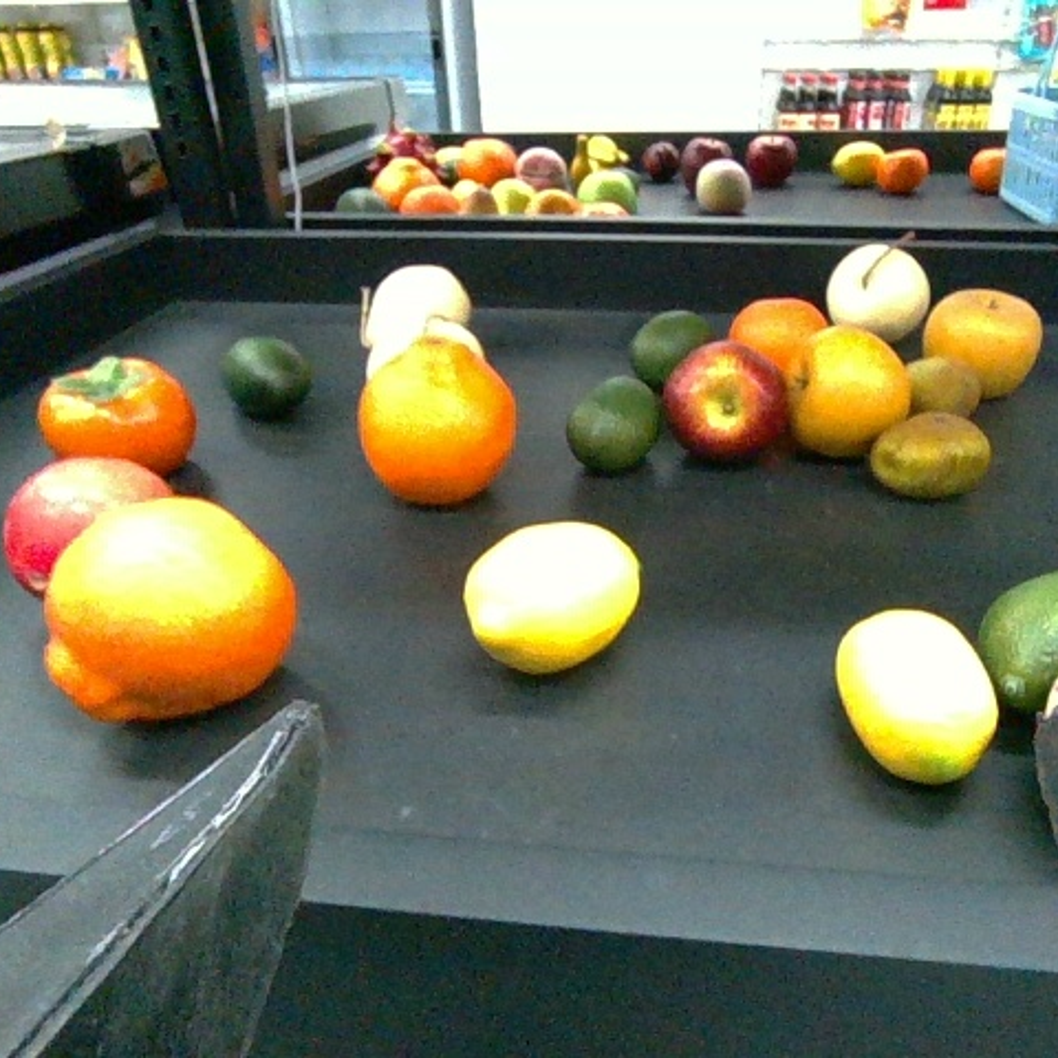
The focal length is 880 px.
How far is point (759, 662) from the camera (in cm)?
42.8
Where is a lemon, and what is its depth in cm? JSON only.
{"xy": [554, 589], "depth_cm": 40.4}
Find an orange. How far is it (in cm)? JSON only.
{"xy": [168, 605], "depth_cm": 35.2}
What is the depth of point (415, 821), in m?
0.343
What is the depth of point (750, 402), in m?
0.592
